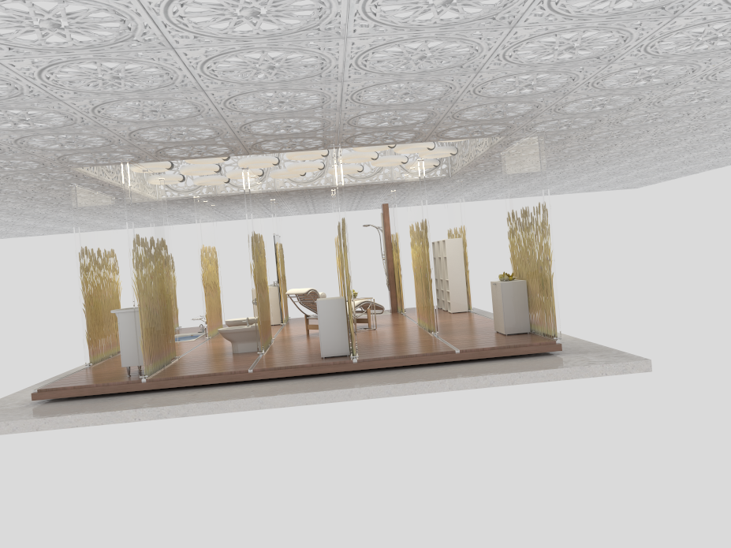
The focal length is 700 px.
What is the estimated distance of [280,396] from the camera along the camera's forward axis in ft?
24.3

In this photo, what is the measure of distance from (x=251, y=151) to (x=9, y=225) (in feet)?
35.3

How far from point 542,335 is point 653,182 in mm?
13653

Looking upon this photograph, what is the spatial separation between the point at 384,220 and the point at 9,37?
11183mm

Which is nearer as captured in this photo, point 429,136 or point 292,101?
point 292,101

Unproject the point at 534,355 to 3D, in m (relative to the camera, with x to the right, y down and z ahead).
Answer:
(2.09, 1.01, 8.65)

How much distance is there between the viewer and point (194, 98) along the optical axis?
21.2ft

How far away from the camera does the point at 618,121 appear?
9.49 meters

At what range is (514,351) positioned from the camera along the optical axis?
27.8 ft

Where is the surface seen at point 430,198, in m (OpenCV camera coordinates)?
(1.85, -2.13, 19.66)

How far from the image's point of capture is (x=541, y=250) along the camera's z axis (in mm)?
8759

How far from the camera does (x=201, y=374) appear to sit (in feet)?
27.3

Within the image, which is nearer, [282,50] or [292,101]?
[282,50]

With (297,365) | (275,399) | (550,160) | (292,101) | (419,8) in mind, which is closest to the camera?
(419,8)

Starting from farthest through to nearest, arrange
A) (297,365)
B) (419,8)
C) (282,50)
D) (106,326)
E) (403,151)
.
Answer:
(403,151)
(106,326)
(297,365)
(282,50)
(419,8)

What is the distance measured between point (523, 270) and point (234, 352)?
429 cm

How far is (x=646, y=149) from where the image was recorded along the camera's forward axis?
12774mm

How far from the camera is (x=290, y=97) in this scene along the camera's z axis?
6686mm

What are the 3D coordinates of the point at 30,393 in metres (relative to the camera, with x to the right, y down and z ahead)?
(-4.34, 1.54, 9.13)

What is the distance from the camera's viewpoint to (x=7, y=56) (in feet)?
16.0

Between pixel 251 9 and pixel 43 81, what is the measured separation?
2.17m

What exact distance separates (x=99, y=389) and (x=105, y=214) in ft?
12.9

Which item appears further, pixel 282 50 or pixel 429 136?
pixel 429 136
